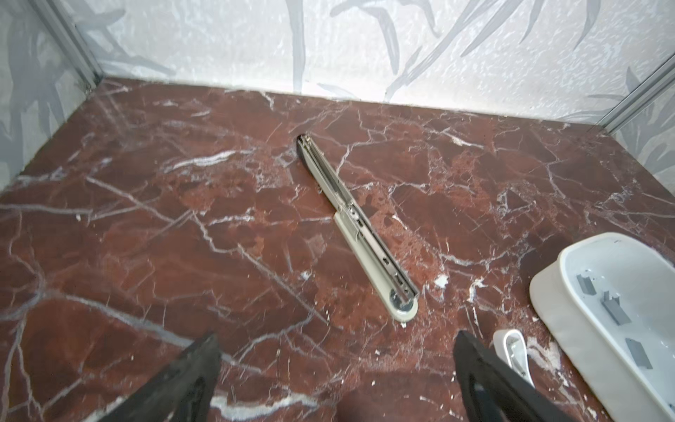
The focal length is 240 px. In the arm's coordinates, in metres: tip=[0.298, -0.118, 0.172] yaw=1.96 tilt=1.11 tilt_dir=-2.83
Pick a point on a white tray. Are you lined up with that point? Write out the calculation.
White tray: pixel (589, 337)
Going straight down, the gripper lands at: (307, 377)
Offset right in the image ≈ 0.279 m
Offset up in the image ≈ 0.027 m
Image right, in the arm's axes = (cos(yaw), sin(yaw)) = (cos(1.96), sin(1.96)) = (-0.379, 0.925)
Image up, in the arm's axes = (-sin(yaw), cos(yaw)) = (-0.925, -0.379)
Move = offset right · image right + offset up · image up = 0.279 · (-0.379, 0.925) + 0.027 · (-0.925, -0.379) = (-0.131, 0.248) m
Goal = tip + move = (0.298, -0.118) + (-0.131, 0.248) = (0.167, 0.130) m
Length of the move = √((-0.131)² + 0.248²) = 0.280 m
Lined up (within 0.02 m)? 0.280 ≥ 0.02, so no
